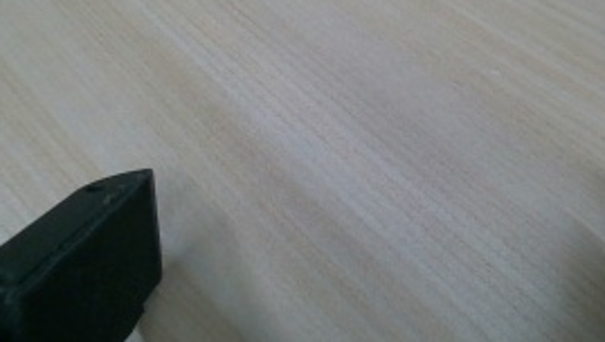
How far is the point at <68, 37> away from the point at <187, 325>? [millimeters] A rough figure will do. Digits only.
82
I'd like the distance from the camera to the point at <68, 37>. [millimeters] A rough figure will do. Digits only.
129
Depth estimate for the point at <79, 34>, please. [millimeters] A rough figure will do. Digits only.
129
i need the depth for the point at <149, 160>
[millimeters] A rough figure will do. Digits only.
112
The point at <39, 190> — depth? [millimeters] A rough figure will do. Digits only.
111
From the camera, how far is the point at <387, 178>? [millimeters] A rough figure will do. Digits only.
106
